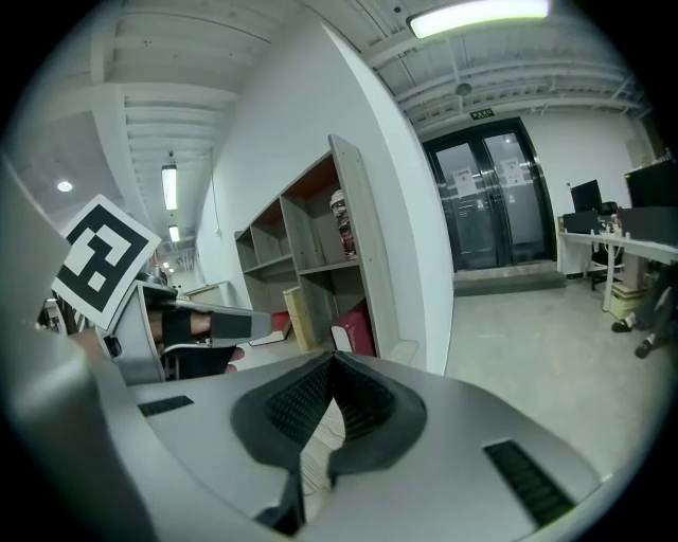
what depth is the maroon book at (358,326) at
Roughly is fine.

Looking through the camera, the maroon book at (358,326) is about 336mm away.

From the maroon book at (358,326), how far is pixel (375,257)? Roughly is fine.

Taking depth into account, the maroon book at (358,326) and pixel (375,257) are 169mm apart.

Which of pixel (316,386) or pixel (477,244) is the shorter distance from the camera?

Of pixel (316,386) and pixel (477,244), the lower depth value goes to pixel (316,386).

Next, the distance between pixel (316,386) and pixel (477,244). Roughly is fine.

Between pixel (316,386) and pixel (477,244), the distance is 3164mm.

please estimate depth for pixel (338,210)
Roughly is fine.

The distance between the lens and pixel (338,210) is 407mm.

So how far away from us is pixel (206,296) in this picture? Roughly is fine.

The range from the camera to pixel (206,296) is 1282mm.

